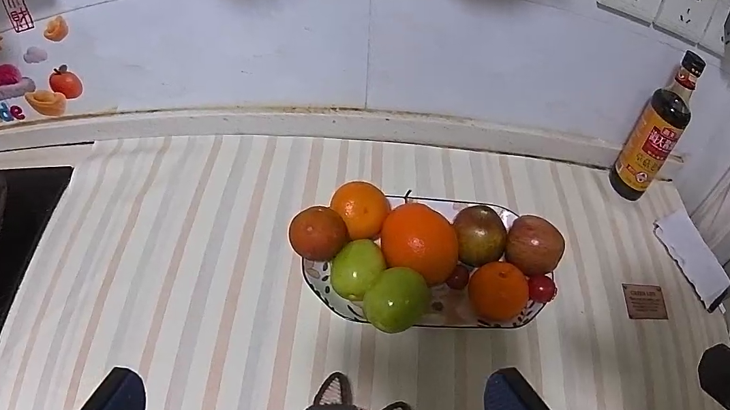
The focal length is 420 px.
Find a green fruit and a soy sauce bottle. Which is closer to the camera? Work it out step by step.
Green fruit: at (398, 297), depth ≈ 34.4 cm
Soy sauce bottle: at (636, 162), depth ≈ 43.6 cm
Comparison: 34.4 < 43.6
Answer: green fruit
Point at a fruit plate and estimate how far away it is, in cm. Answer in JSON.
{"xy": [451, 310], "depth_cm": 40.0}
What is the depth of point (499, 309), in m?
0.364
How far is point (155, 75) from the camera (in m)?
0.502
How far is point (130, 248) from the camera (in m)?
0.473
